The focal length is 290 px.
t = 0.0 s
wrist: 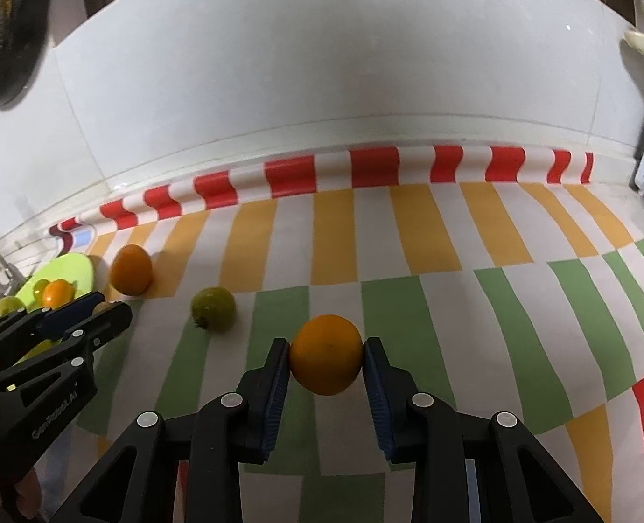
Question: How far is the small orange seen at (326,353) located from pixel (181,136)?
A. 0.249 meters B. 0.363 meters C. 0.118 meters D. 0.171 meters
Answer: A

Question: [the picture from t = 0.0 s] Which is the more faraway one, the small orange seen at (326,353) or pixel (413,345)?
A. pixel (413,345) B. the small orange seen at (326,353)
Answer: A

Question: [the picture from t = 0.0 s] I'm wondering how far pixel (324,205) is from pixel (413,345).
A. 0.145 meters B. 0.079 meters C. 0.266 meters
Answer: A

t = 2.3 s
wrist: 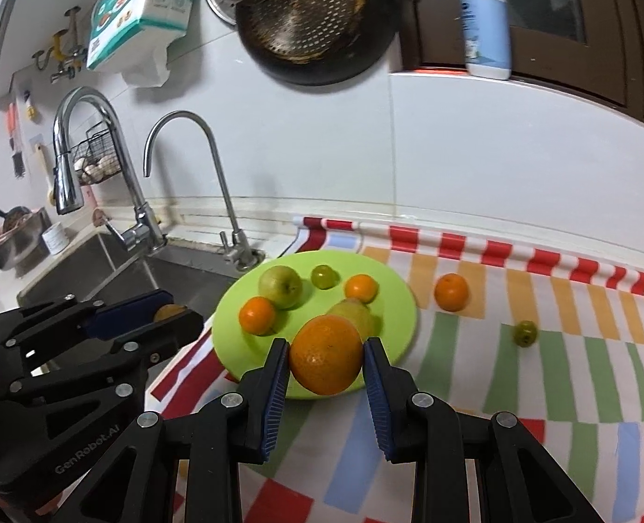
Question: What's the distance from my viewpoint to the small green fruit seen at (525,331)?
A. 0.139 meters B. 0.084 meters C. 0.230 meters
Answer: C

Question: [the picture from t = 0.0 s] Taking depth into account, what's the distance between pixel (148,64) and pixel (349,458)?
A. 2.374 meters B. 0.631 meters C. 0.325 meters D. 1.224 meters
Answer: C

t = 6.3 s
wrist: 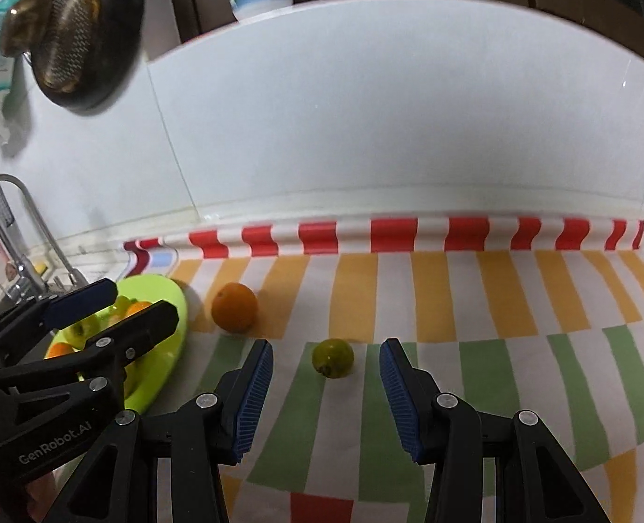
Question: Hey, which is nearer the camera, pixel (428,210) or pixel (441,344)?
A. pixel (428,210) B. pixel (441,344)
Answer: B

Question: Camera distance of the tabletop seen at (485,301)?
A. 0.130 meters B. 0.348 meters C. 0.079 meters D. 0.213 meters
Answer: D

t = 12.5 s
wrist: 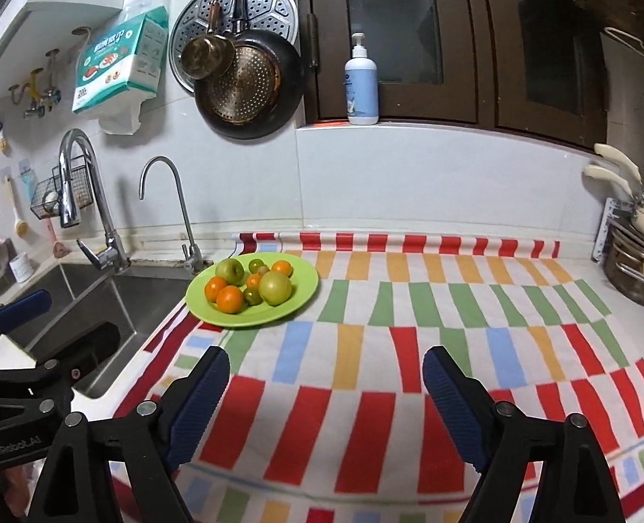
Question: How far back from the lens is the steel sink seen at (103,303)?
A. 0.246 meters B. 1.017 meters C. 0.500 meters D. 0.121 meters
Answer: C

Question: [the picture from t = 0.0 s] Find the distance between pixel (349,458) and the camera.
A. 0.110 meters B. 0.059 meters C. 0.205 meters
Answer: A

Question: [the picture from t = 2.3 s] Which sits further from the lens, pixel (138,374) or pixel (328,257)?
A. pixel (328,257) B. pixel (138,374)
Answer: A

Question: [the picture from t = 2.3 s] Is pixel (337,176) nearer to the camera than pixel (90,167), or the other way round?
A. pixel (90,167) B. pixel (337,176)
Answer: B

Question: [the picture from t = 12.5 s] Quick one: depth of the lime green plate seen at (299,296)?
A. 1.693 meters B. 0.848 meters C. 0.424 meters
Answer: C

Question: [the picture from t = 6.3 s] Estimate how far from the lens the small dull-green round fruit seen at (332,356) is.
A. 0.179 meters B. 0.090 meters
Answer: A

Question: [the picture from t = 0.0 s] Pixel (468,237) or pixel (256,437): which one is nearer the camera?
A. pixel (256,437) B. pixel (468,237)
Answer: A

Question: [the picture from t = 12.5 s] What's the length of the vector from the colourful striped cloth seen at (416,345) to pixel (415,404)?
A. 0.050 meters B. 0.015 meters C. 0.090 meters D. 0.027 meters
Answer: C

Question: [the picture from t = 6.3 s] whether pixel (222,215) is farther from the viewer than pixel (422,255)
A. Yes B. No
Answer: A

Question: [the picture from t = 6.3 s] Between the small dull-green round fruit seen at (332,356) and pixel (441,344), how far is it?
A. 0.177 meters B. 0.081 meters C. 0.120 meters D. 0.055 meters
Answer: B

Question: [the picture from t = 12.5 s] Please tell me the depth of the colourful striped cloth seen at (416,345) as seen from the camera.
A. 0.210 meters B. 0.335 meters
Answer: B

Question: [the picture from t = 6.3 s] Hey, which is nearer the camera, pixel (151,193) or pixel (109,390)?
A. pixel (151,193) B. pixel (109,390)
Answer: B

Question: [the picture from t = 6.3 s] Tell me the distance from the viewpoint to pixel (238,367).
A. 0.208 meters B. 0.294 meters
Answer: A

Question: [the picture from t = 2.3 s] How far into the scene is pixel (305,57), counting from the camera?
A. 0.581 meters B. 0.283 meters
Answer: B

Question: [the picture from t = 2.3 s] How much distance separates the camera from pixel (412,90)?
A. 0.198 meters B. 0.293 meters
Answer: B

